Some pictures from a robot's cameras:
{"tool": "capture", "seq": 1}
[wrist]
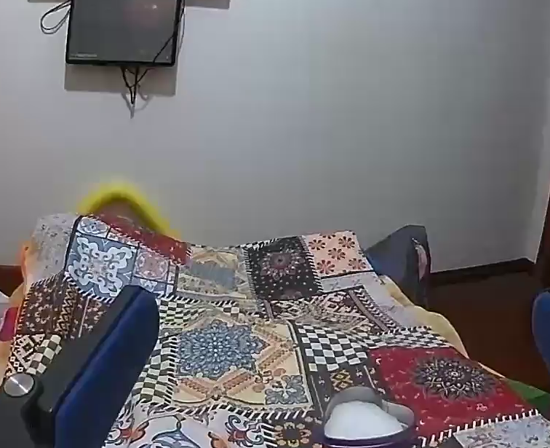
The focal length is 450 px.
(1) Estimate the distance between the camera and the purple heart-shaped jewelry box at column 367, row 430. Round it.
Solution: 43 centimetres
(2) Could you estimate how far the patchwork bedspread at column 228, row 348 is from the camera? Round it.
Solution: 60 centimetres
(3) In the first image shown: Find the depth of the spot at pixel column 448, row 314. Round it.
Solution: 189 centimetres
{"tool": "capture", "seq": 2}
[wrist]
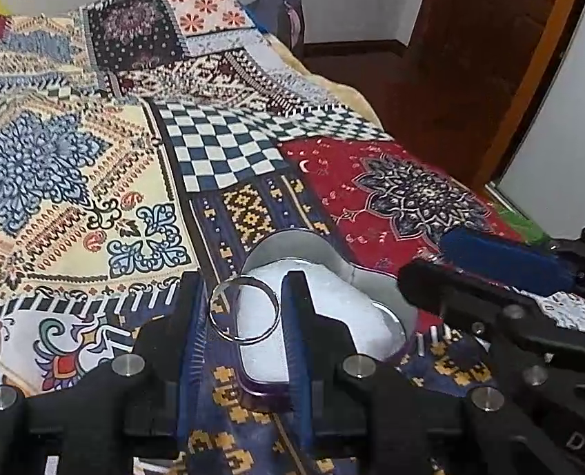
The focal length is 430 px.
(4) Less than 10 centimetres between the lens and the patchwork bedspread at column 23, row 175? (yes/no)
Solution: no
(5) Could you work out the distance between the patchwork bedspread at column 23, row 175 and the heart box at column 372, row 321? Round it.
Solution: 26 centimetres
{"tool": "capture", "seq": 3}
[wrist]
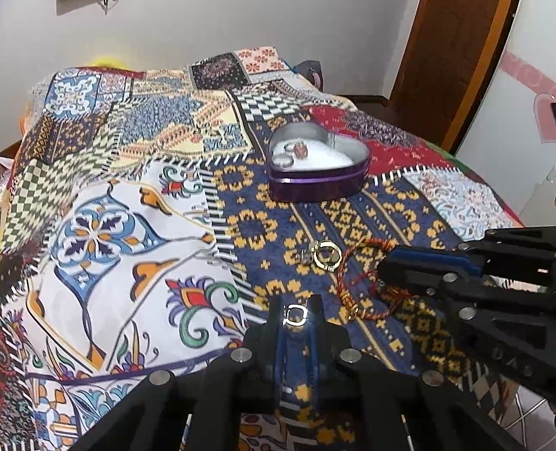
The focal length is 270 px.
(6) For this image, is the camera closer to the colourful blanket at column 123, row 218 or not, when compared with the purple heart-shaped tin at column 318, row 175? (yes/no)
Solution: yes
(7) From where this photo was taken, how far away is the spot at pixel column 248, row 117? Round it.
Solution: 34 centimetres
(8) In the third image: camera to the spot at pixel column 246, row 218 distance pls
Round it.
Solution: 22 centimetres
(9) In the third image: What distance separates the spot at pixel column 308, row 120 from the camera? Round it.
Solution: 34 centimetres
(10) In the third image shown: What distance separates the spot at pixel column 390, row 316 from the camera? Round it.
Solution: 15 centimetres
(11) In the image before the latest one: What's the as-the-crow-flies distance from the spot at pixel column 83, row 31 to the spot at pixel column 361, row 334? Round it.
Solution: 65 centimetres
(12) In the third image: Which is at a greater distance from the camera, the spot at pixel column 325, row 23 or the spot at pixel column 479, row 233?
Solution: the spot at pixel column 325, row 23
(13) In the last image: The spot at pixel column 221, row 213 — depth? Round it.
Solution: 22 centimetres
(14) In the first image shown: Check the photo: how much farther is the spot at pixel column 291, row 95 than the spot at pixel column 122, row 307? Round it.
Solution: 154 centimetres
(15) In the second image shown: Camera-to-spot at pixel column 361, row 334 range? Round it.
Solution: 22 centimetres
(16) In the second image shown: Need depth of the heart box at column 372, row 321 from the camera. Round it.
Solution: 23 centimetres
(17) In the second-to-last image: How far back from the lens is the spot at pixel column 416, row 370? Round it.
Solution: 23 centimetres
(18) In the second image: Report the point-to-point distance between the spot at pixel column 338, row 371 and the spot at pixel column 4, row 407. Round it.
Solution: 7 centimetres
